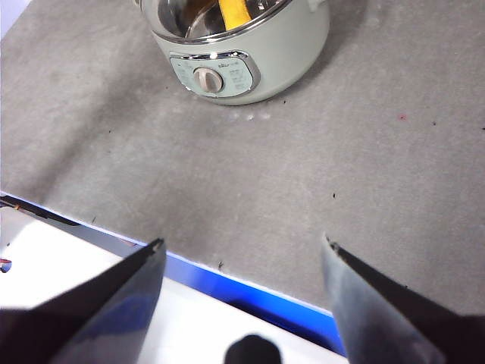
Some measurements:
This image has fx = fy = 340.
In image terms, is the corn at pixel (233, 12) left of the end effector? Yes
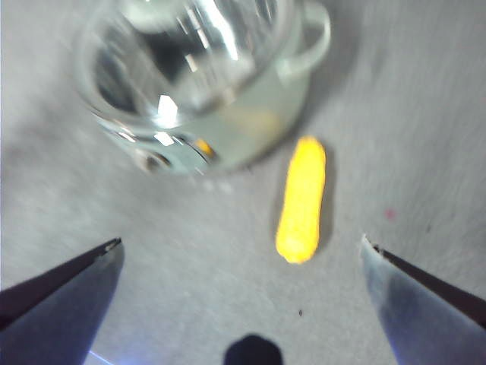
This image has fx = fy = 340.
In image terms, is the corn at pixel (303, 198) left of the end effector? No
